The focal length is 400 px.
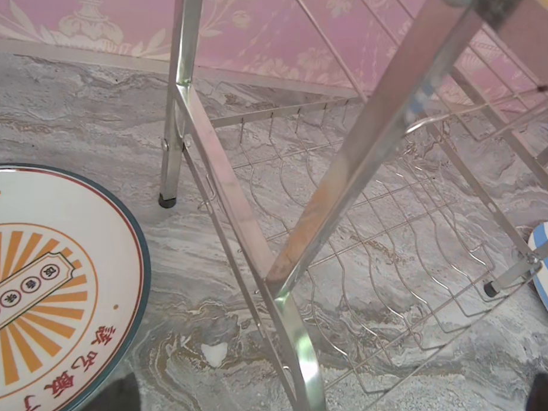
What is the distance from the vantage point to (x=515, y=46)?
0.087 meters

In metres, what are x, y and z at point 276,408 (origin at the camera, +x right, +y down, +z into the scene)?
(0.006, 0.152, 0.342)

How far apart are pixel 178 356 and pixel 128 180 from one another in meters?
0.166

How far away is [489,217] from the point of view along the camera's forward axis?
53.1 centimetres

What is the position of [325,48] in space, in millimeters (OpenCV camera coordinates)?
(76, -211, 550)

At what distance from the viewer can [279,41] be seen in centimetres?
53.2

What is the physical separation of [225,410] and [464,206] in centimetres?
39.0

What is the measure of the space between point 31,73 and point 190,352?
31.9 cm

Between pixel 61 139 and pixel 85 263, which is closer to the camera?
pixel 85 263

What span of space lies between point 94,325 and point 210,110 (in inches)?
10.11

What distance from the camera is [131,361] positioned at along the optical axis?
0.334 m

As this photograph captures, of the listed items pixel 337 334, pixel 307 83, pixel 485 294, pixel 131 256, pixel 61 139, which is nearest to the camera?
pixel 131 256

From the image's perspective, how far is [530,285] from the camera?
48.4 cm

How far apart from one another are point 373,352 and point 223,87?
1.131 ft

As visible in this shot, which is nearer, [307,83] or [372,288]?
[372,288]

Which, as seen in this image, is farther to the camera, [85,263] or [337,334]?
[337,334]

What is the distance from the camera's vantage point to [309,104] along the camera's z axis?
53.6cm

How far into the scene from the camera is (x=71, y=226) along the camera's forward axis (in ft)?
1.206

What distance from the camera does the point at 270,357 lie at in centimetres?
35.5

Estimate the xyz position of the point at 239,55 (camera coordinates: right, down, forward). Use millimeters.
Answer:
(-44, -193, 544)

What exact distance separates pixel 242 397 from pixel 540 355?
343 millimetres

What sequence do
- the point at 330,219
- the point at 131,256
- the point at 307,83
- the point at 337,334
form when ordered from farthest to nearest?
the point at 307,83 → the point at 337,334 → the point at 131,256 → the point at 330,219

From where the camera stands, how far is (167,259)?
38.3 cm
